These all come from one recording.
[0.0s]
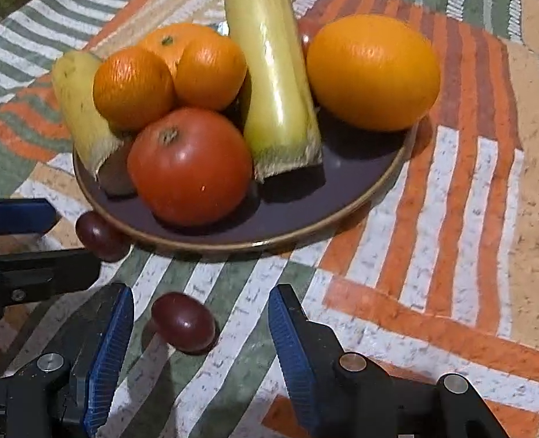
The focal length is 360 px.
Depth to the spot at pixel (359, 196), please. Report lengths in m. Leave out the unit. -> 0.146
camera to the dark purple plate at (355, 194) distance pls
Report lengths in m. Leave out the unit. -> 0.148
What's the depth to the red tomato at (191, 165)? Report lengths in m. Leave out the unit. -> 0.129
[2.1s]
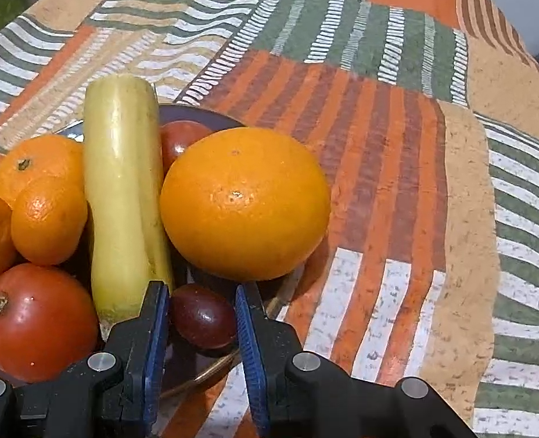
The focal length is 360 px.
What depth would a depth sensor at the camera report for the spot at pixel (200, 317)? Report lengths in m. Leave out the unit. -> 0.115
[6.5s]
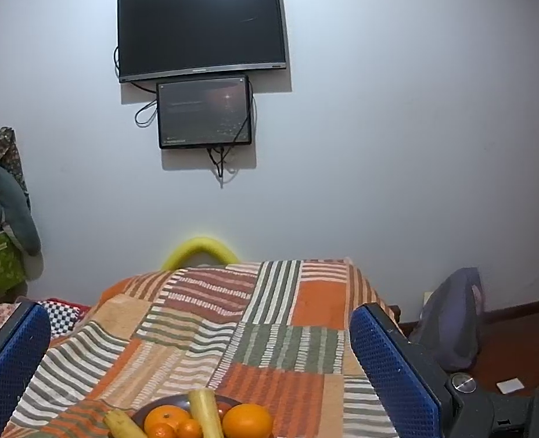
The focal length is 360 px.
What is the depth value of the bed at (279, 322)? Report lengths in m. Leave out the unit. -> 0.733
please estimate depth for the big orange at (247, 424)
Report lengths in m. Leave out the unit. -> 0.398
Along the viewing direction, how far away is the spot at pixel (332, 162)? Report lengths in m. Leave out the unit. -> 1.545
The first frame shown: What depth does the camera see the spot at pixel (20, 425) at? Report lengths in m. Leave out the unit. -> 0.048
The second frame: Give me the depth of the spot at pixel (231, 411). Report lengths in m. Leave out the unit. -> 0.122
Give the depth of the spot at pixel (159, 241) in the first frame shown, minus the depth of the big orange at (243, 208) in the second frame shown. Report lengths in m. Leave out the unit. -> 0.026
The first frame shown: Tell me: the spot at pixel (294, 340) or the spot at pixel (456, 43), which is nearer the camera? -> spot at pixel (294, 340)
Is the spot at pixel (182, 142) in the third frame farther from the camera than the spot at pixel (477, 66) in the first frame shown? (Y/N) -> Y
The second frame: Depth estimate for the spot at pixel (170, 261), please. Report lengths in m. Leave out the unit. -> 0.138
